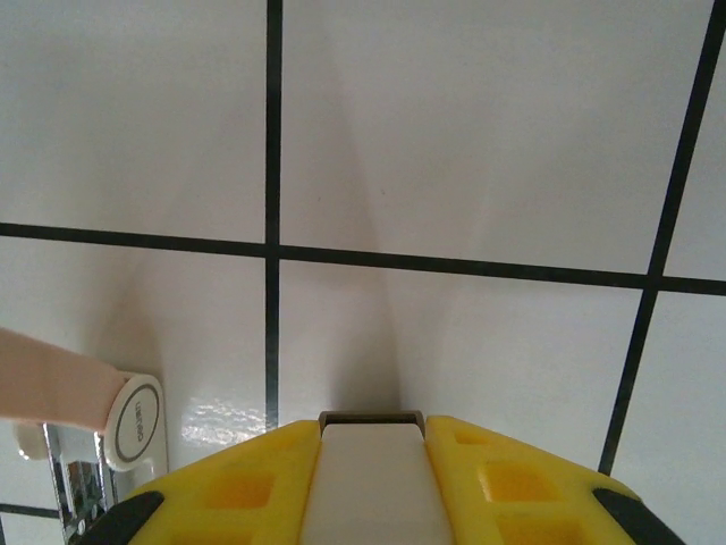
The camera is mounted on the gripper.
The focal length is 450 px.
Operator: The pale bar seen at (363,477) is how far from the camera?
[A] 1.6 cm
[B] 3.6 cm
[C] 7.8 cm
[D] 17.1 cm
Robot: [C]
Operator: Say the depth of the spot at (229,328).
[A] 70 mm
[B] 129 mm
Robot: [B]
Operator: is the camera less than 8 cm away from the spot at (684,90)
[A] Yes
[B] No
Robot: [B]
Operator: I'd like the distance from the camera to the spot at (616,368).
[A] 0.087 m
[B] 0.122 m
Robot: [B]
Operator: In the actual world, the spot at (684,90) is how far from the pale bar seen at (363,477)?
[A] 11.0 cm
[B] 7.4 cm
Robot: [A]
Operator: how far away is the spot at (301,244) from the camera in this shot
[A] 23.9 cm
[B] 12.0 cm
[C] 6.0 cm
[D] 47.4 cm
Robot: [B]
